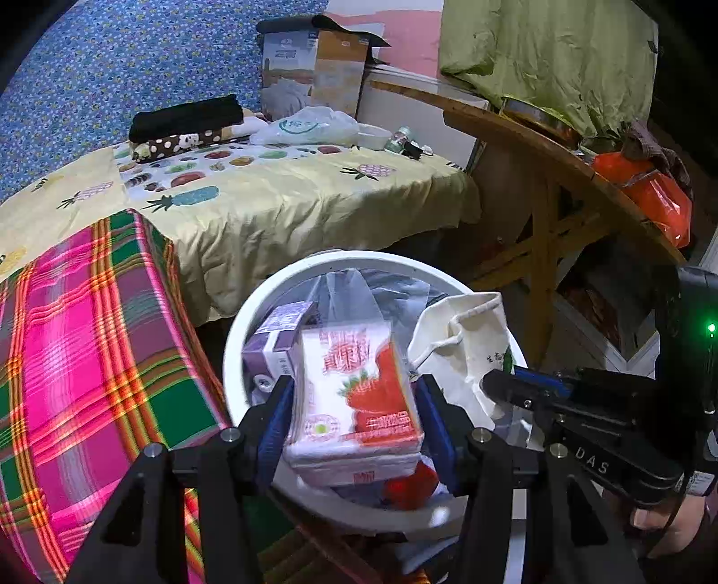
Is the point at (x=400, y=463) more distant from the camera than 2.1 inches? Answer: Yes.
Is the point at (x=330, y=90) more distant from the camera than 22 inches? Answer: Yes.
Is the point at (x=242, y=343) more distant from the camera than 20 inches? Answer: No.
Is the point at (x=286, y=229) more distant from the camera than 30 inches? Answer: No.
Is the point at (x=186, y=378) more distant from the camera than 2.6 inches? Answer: Yes.
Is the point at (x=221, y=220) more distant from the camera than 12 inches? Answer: Yes.
